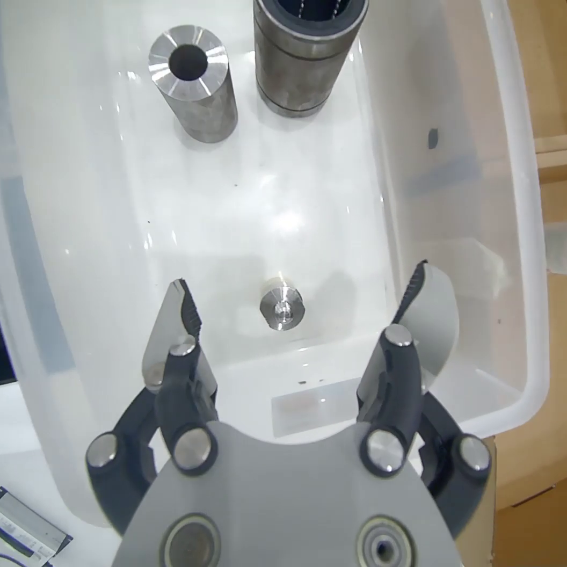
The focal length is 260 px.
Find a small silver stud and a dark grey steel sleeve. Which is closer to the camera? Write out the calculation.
Small silver stud: pixel (282, 312), depth ≈ 17.2 cm
Dark grey steel sleeve: pixel (309, 53), depth ≈ 11.0 cm
Depths: 11.0 < 17.2
Closer: dark grey steel sleeve
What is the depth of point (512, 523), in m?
0.219
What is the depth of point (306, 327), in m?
0.189
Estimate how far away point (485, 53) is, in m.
0.090
